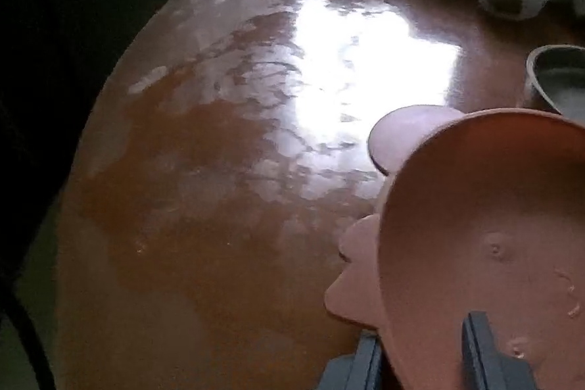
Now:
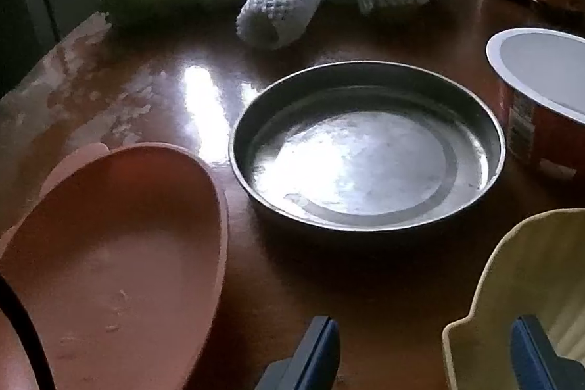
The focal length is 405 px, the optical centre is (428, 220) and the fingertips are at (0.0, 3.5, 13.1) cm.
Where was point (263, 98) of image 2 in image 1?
[538, 59]
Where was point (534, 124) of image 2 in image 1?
out of view
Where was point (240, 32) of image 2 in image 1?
out of view
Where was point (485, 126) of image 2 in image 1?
out of view
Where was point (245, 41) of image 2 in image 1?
[482, 4]
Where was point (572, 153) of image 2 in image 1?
out of view
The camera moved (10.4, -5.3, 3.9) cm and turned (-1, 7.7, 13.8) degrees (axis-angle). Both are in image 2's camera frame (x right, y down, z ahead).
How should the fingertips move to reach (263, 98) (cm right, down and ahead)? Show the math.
Match in image 1: (538, 59)
Lens distortion: too large to triangulate
Depth by eye ≈ 20.4 cm
Right of the camera ≈ -9.1 cm
Down from the camera ≈ -6.7 cm
Offset = (right, down, depth) - fingertips = (-9.1, -6.7, 20.4) - (0.0, 3.5, 13.1) = (-9.1, -10.2, 7.3) cm
Between the fingers? no
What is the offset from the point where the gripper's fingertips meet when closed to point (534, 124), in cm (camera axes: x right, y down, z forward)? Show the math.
Match in image 1: out of view, so can't triangulate
Depth by eye ≈ 19.3 cm
Right of the camera ≈ 5.3 cm
Down from the camera ≈ -4.8 cm
Offset = (right, down, depth) - fingertips = (5.3, -4.8, 19.3) - (0.0, 3.5, 13.1) = (5.3, -8.3, 6.2) cm
Between the fingers? no
